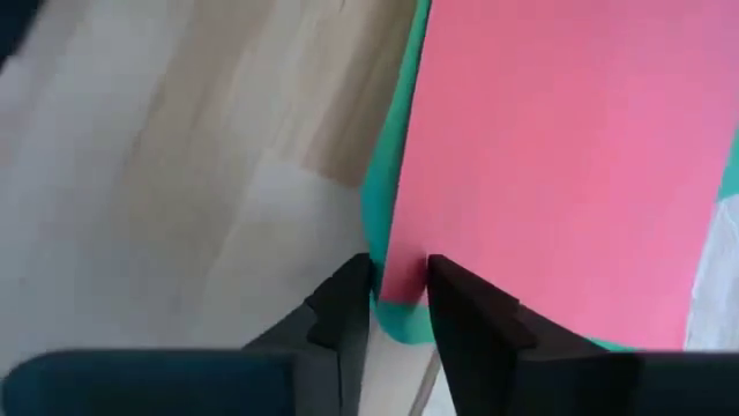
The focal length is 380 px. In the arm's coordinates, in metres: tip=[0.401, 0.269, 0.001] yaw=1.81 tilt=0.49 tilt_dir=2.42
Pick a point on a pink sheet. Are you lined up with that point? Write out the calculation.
Pink sheet: pixel (575, 110)
Spot straight below the gripper: (403, 271)
Gap right in the image: about 0.078 m
Gap up in the image: about 0.053 m
Image right, in the arm's axes = (cos(yaw), sin(yaw)) = (cos(1.81), sin(1.81)) = (-0.237, 0.972)
Image up, in the arm's axes = (-sin(yaw), cos(yaw)) = (-0.972, -0.237)
Move = gap right * image right + gap up * image up = 0.078 * (-0.237, 0.972) + 0.053 * (-0.972, -0.237) = (-0.070, 0.063) m
Goal = tip + move = (0.401, 0.269) + (-0.070, 0.063) = (0.331, 0.332) m
Length of the move = sqrt((-0.070)^2 + 0.063^2) = 0.094 m
Lined up (within 0.02 m)? 0.094 >= 0.02, so no
